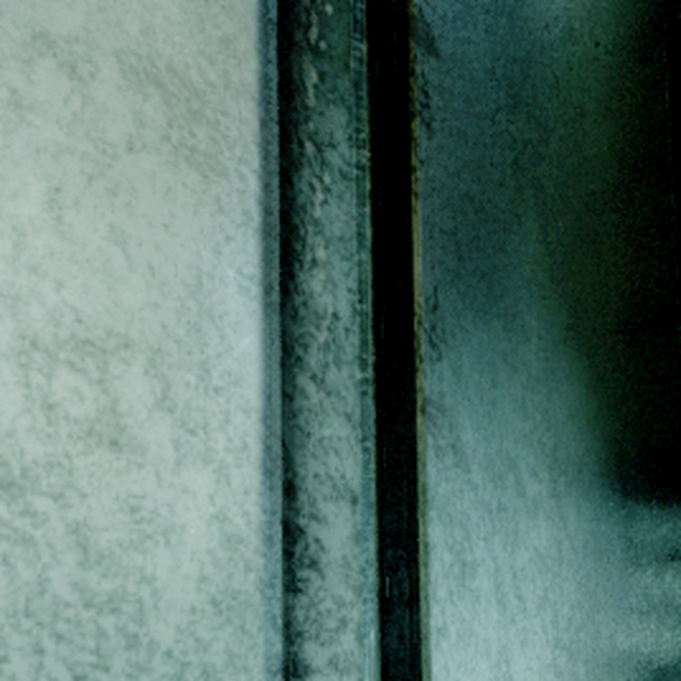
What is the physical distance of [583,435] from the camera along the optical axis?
1892mm

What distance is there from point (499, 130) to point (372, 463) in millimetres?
802

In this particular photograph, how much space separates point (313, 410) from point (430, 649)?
41 centimetres

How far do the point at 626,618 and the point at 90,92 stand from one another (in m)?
1.66

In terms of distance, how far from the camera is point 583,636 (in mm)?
1740

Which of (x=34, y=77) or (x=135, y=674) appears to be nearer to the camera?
(x=135, y=674)

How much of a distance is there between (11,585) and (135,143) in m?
0.59

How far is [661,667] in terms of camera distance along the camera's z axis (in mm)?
2157

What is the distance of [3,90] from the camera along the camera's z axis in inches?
39.4

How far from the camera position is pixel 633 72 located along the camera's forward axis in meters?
2.58

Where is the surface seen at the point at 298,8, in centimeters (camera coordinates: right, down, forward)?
(-8, -47, 131)

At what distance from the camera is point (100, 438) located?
96 centimetres

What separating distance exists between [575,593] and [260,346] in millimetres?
992

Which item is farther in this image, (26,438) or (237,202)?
(237,202)

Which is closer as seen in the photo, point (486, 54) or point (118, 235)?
point (118, 235)

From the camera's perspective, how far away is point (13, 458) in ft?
2.93

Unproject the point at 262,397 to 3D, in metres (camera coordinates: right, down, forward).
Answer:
(-0.11, 0.08, 1.12)

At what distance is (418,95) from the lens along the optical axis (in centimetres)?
146

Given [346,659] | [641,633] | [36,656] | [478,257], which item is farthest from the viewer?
[641,633]

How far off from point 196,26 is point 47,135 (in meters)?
0.29

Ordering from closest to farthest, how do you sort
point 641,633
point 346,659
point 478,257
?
point 346,659 < point 478,257 < point 641,633

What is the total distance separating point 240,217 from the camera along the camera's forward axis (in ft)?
3.81

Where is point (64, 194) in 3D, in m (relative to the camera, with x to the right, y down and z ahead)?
(-0.35, -0.18, 1.01)
